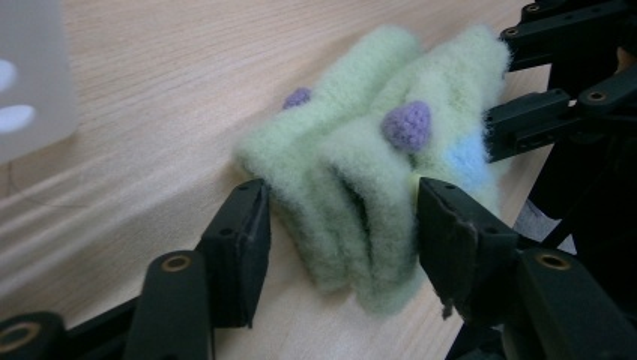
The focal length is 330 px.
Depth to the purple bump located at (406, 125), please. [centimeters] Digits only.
10.4

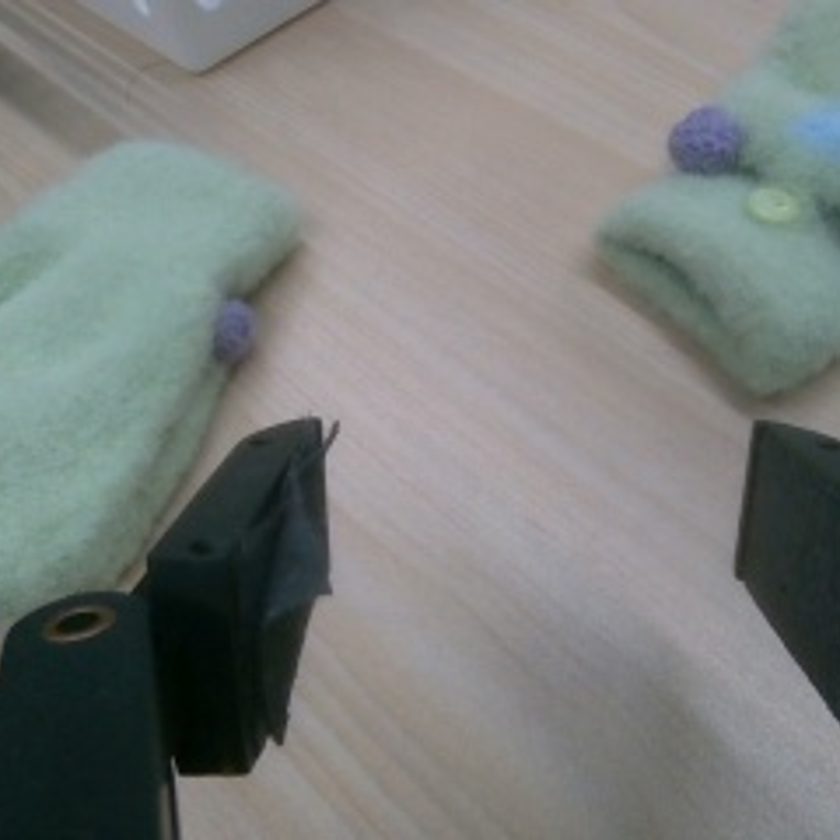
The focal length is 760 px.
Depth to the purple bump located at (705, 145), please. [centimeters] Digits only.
16.9

